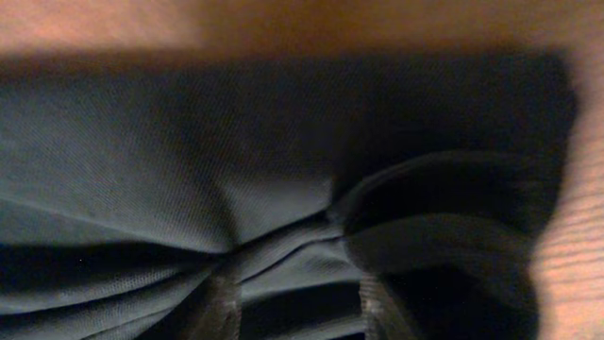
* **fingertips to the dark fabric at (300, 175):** 3.3 cm.
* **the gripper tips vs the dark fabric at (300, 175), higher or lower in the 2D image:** Lower.
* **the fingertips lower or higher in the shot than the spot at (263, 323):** Higher.
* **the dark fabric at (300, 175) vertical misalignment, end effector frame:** Up 2.7 cm.
